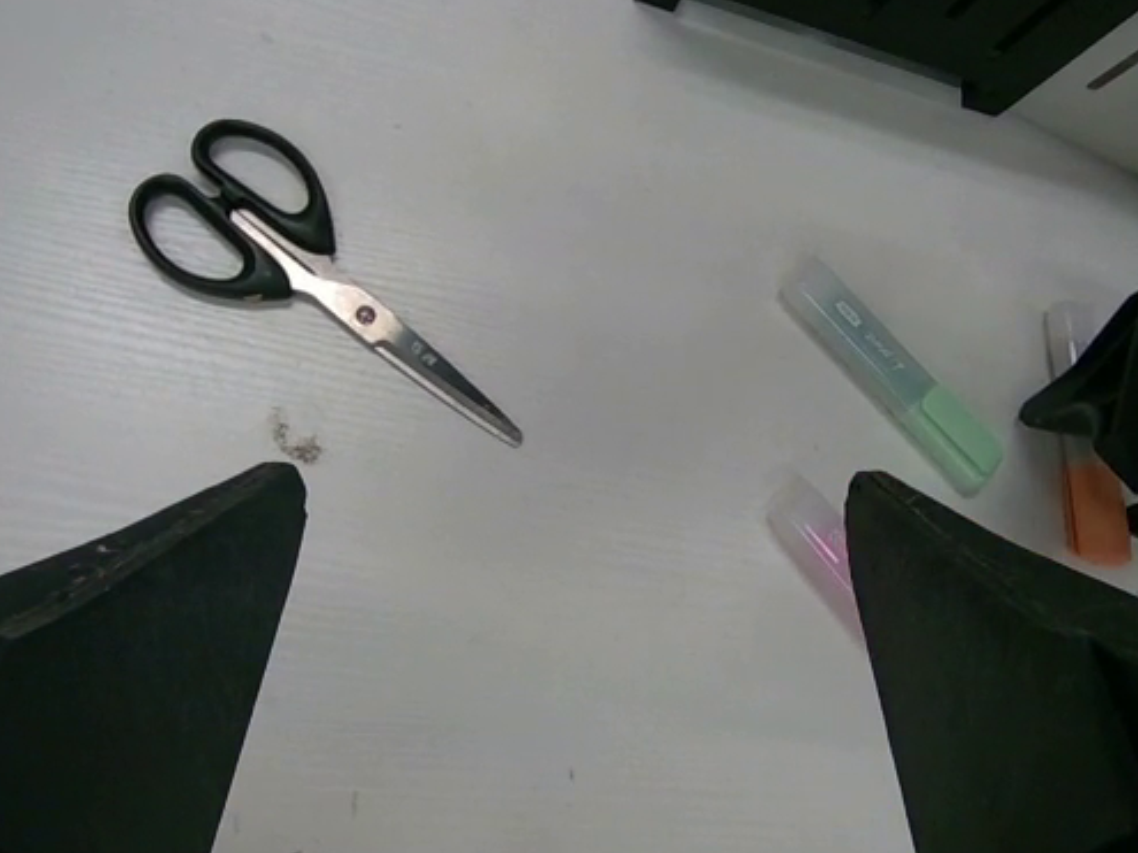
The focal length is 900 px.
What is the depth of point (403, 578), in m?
0.306
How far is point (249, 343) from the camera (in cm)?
31.0
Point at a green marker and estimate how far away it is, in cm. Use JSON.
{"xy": [883, 369], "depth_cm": 36.4}
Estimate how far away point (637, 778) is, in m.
0.312
